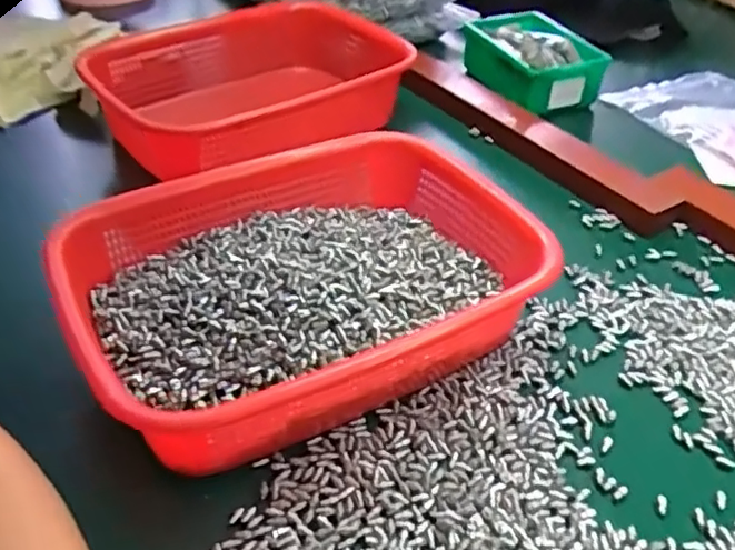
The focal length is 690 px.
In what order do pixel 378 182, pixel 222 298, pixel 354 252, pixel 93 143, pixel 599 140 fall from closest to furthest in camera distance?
pixel 222 298, pixel 354 252, pixel 378 182, pixel 93 143, pixel 599 140

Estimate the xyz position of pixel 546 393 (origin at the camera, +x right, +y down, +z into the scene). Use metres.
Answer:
(0.111, 0.074, 0.431)

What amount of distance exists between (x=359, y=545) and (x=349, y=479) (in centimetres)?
3.8

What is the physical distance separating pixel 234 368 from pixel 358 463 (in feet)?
0.29

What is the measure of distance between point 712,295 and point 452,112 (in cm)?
32.8

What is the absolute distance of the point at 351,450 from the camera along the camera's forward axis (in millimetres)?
390

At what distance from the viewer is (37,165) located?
0.71 metres

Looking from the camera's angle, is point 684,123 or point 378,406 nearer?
point 378,406

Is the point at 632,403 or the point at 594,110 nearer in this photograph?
the point at 632,403

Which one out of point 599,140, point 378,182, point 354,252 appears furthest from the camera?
point 599,140

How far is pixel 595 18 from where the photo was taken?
2.907 ft

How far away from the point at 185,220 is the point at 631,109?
49.4 centimetres

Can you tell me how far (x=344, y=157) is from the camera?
0.52m

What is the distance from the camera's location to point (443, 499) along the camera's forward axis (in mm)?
367

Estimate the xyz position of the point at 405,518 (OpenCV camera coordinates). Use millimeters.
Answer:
(20, 127, 360)

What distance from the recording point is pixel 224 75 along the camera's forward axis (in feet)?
2.30

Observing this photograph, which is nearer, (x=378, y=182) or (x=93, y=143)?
(x=378, y=182)

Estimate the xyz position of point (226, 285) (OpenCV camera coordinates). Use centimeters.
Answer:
(-8.8, 0.6, 43.0)

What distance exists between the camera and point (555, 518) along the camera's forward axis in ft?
1.19

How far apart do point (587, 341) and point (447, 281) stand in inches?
4.04

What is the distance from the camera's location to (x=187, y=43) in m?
0.66

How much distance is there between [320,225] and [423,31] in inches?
18.04

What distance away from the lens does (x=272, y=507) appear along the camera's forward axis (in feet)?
1.18
